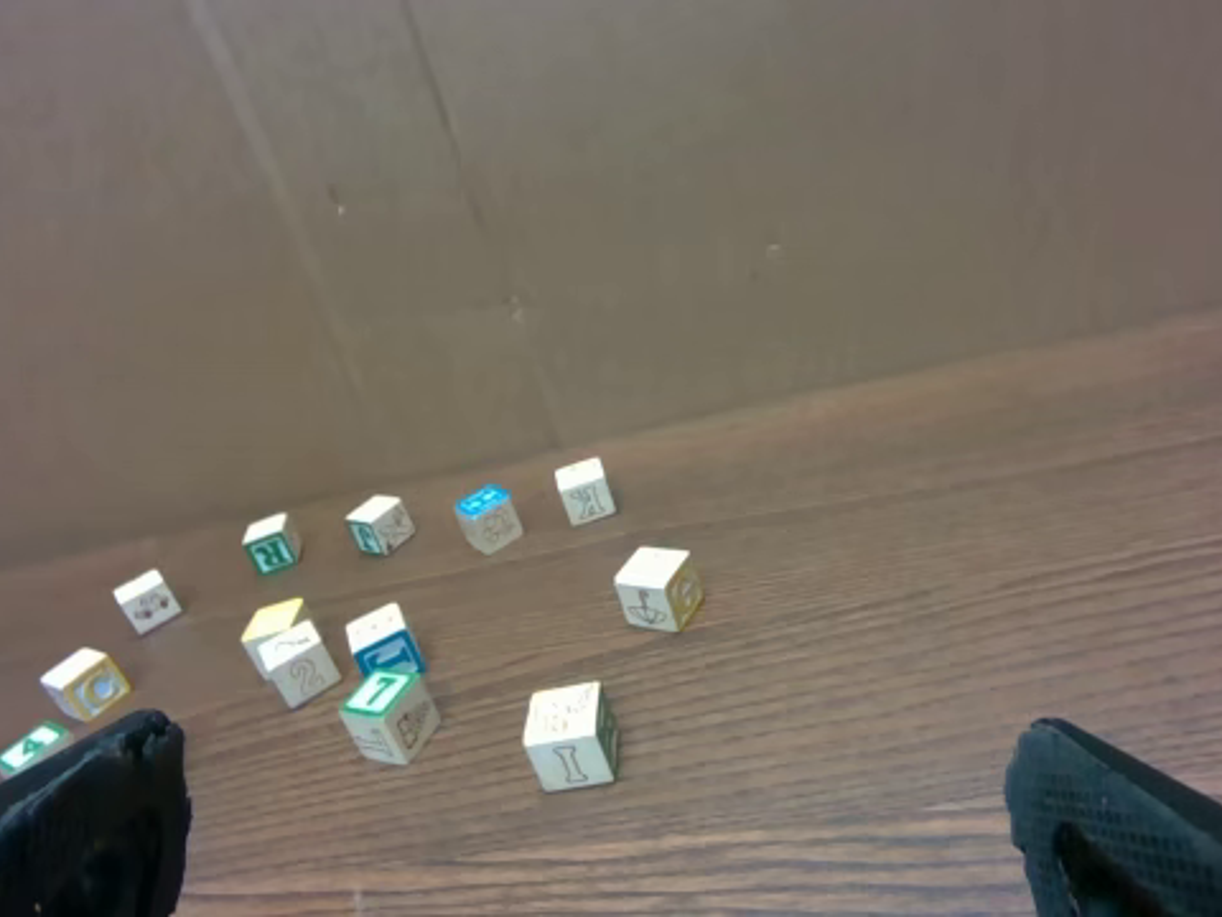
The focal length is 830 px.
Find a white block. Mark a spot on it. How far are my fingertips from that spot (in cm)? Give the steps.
Where the fingertips would meet: at (615, 758), depth ≈ 9.5 cm
White block: at (568, 734), depth ≈ 32.6 cm
Ahead = object depth - fingertip depth = 32.6 - 9.5 = 23.1 cm
Right of the fingertips ≈ -1.9 cm
Down from the fingertips ≈ 7.6 cm
Distance = √(ahead² + right² + down²) = √(23.1² + (-1.9)² + 7.6²) = 24.4 cm
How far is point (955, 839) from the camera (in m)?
0.27
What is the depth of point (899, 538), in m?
0.43
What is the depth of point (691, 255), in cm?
58.9
